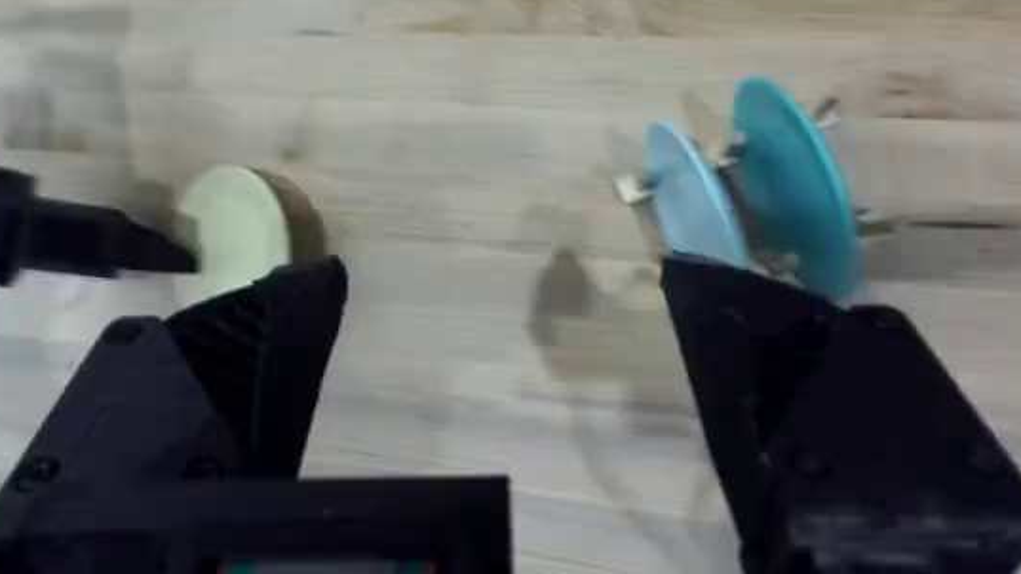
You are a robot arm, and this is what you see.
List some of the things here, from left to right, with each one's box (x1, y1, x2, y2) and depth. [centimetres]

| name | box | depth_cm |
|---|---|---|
| light blue plate | [645, 122, 751, 268] | 35.2 |
| light blue plate | [734, 78, 859, 300] | 33.9 |

